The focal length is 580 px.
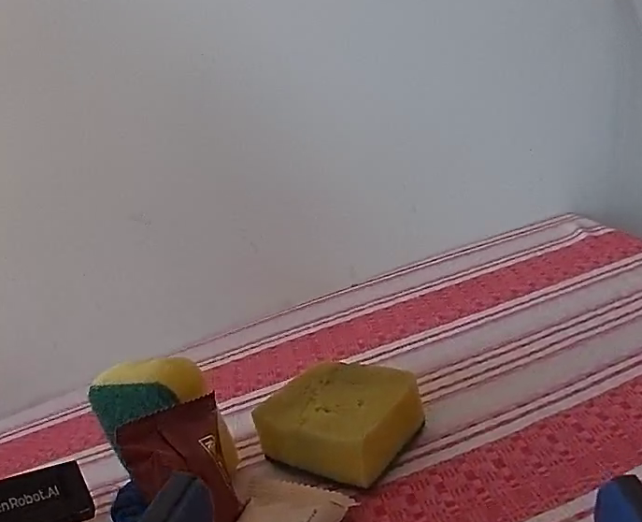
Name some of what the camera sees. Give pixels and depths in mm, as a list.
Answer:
- yellow sponge (344,419): 244 mm
- upright sponge (142,391): 245 mm

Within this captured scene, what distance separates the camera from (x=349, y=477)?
235mm

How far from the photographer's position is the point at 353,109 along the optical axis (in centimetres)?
43.3

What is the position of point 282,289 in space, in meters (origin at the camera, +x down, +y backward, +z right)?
(0.022, -0.456, -0.030)

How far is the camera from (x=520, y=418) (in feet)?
0.819

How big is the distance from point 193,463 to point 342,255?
0.883ft

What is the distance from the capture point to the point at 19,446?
36.3cm

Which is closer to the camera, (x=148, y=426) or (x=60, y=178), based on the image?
(x=148, y=426)

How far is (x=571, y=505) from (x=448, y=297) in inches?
8.33

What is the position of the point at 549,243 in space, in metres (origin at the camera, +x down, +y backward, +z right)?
(-0.016, -0.428, 0.178)

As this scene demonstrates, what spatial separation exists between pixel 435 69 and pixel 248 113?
0.150 m

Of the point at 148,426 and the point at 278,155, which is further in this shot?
the point at 278,155

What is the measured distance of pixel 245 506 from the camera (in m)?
0.224

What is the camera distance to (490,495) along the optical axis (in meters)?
0.213

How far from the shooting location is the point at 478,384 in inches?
11.25

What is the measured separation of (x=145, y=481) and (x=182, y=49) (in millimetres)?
300

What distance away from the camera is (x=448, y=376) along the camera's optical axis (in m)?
0.300

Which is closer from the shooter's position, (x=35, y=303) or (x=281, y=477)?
(x=281, y=477)
